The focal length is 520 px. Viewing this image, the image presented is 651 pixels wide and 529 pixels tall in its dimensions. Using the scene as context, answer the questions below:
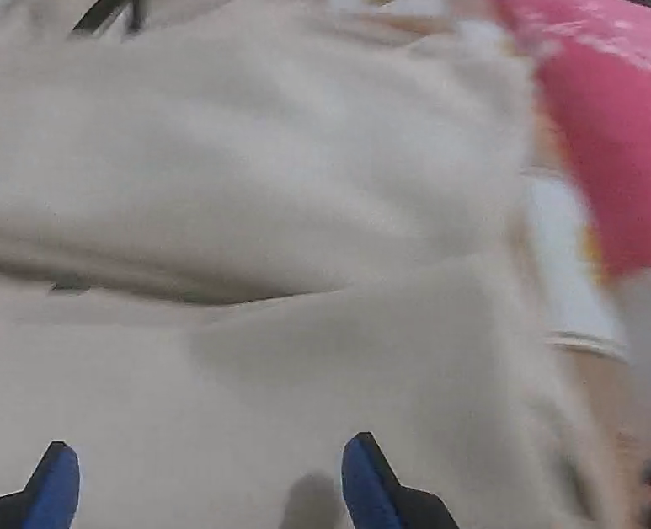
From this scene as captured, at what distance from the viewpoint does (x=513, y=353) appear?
15.6 cm

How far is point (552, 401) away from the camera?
16.1 cm

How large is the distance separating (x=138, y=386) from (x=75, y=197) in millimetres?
85

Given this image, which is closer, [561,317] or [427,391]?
[427,391]

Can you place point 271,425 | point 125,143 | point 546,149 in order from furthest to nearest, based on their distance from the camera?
point 546,149 > point 125,143 > point 271,425

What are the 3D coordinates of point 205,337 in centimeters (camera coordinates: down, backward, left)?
(2.4, -16.5, 3.9)

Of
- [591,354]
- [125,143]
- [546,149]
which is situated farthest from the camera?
[546,149]

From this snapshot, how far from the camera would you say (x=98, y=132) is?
0.23 meters

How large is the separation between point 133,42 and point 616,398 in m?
0.30

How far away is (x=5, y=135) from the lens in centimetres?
22.2

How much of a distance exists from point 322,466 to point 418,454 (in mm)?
29

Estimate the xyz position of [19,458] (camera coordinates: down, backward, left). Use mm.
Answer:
(61, -135, 95)

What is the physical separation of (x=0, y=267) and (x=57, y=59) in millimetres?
155

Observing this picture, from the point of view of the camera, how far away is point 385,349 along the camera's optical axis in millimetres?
161

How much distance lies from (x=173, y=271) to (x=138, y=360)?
0.03 metres

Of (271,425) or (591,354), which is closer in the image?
(271,425)

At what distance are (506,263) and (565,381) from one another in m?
0.05

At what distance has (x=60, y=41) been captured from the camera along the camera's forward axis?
278 millimetres

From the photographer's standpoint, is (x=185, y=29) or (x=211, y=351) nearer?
(x=211, y=351)

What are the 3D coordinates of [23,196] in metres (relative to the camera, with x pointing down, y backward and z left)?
(-0.031, -0.188, 0.123)

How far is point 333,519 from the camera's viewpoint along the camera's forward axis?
0.452 ft

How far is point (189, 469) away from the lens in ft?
0.47

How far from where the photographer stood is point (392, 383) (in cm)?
15.7
